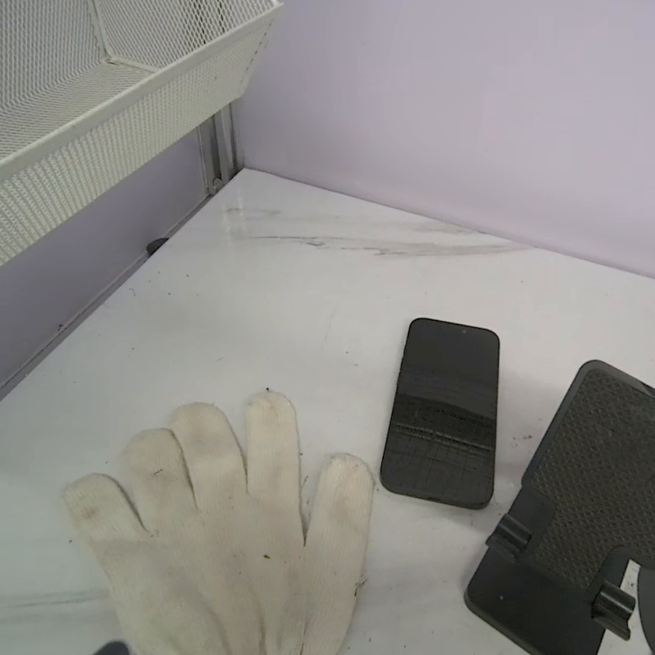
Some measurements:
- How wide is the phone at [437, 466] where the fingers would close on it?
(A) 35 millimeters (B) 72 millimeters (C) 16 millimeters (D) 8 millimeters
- (B) 72 millimeters
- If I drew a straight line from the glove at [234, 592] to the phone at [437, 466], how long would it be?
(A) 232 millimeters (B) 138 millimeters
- (B) 138 millimeters
